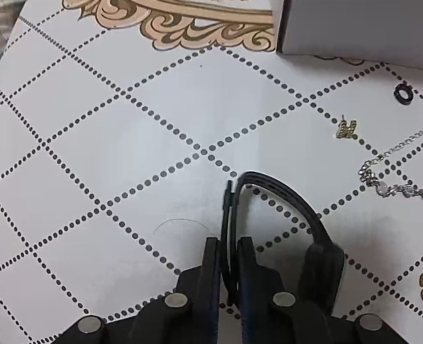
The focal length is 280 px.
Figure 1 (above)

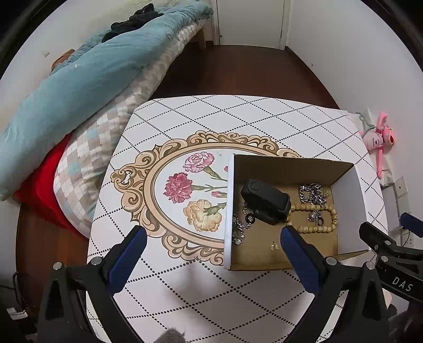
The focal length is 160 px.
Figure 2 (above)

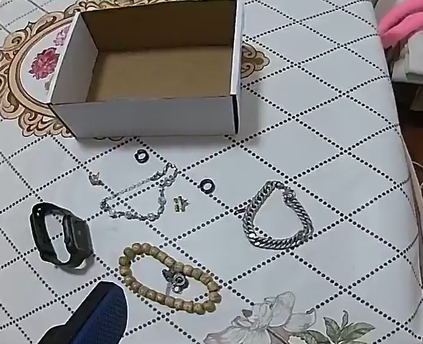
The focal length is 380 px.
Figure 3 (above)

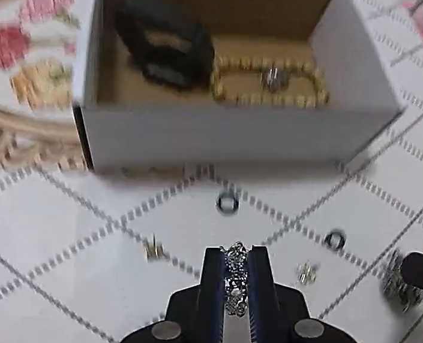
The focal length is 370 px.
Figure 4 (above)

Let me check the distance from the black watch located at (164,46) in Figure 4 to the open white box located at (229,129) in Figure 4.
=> 7.5 centimeters
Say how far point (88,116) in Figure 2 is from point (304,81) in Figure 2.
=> 158.4 centimeters
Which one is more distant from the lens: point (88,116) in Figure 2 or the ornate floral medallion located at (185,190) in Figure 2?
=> point (88,116) in Figure 2
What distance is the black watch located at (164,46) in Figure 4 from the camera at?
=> 21.8 centimeters
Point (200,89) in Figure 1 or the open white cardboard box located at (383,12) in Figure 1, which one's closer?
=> the open white cardboard box located at (383,12) in Figure 1
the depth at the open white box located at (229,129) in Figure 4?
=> 18.6 centimeters
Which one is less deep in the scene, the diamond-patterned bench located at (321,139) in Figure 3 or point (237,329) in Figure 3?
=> point (237,329) in Figure 3
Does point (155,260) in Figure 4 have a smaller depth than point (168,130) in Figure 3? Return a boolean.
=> true
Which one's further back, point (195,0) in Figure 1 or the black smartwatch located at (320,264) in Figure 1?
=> point (195,0) in Figure 1
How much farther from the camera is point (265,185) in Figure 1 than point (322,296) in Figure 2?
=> 9.5 centimeters
